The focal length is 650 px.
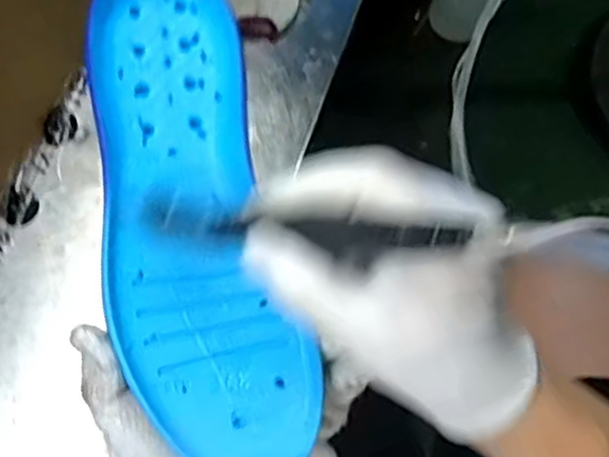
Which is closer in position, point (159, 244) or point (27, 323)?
point (159, 244)

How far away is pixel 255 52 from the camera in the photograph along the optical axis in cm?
57.2

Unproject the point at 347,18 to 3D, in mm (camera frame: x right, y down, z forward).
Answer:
(33, -185, 596)

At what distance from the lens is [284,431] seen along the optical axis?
0.988 ft

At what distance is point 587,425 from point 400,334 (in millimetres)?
94

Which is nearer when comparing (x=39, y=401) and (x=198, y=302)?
(x=198, y=302)

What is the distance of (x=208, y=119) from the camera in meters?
0.330

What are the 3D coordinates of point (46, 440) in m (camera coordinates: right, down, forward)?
(-0.194, 0.159, 0.460)

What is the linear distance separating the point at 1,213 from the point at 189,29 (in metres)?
0.254

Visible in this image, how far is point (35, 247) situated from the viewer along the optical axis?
19.61 inches

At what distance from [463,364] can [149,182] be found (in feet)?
0.552

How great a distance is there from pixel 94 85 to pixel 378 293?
0.587 ft

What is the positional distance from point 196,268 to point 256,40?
1.025 feet

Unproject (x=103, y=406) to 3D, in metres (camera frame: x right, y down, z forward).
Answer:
(-0.100, 0.088, 0.308)

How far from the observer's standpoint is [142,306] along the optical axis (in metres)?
0.311

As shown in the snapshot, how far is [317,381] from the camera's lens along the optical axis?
0.311m

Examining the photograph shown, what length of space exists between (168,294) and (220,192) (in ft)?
0.188

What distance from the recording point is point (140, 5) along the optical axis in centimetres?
33.3

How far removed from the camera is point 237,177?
0.324 metres

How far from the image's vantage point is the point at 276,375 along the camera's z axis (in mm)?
314
